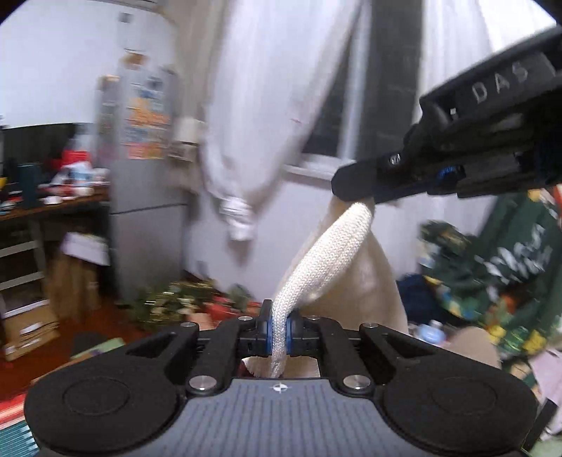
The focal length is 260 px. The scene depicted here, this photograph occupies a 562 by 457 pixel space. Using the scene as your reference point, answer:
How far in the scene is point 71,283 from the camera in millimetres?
1171

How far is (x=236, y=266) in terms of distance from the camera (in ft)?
4.979

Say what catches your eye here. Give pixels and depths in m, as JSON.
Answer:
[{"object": "grey fridge", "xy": [148, 176], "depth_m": 1.387}, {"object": "cream knitted garment", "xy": [330, 253], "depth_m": 0.125}, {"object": "tied white curtain", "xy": [242, 148], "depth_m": 1.199}]

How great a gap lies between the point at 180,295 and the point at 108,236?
586 millimetres

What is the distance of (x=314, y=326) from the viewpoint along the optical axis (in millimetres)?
103

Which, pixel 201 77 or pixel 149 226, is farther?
pixel 149 226

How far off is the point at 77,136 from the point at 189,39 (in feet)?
3.309

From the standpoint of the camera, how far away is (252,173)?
4.058ft

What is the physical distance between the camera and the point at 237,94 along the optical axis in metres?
1.131

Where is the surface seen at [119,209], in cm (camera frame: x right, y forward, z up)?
(-94.2, 129.5, 20.6)

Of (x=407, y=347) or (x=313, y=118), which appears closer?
(x=407, y=347)

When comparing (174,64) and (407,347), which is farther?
(174,64)

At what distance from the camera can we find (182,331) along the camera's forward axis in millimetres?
89

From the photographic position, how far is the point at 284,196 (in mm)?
1238

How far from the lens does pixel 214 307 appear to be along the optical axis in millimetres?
1410

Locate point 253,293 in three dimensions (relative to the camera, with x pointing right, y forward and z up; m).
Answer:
(-0.163, 1.506, -0.284)

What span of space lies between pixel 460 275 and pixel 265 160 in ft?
3.171

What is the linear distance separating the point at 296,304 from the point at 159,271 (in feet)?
5.837
